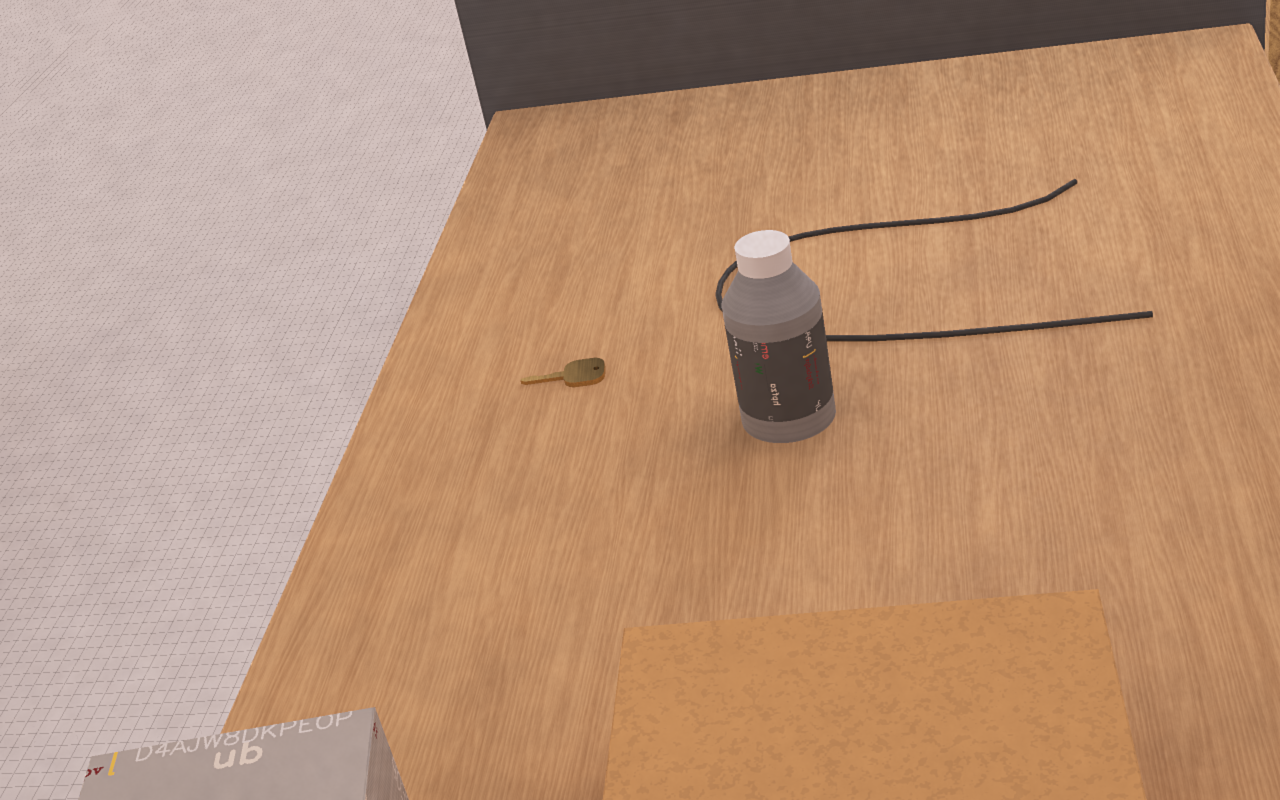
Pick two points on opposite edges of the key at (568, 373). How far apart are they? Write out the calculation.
Physical size ≈ 5.4 cm
Endpoints: (520, 380), (605, 369)
Size in the image = sqrt((605 - 520)^2 + (380 - 369)^2) = 86 px
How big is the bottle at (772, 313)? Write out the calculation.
Physical size ≈ 12.1 cm
Endpoints: (761, 231), (791, 441)
Size in the image = sqrt((791 - 761)^2 + (441 - 231)^2) = 212 px
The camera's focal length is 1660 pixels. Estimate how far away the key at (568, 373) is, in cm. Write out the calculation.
Distance = focal length * physical size / size in the image = 1660 * 5.4 / 86 = 104.2 cm
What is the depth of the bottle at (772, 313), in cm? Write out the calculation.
Distance = focal length * physical size / size in the image = 1660 * 12.1 / 212 = 94.7 cm
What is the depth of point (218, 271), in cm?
302.5
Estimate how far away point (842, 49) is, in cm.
134.4
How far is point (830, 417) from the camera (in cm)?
95.0
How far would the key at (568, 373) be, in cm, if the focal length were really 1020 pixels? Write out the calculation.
Distance = focal length * physical size / size in the image = 1020 * 5.4 / 86 = 64.0 cm
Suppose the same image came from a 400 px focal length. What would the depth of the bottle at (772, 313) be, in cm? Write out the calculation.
Distance = focal length * physical size / size in the image = 400 * 12.1 / 212 = 22.8 cm
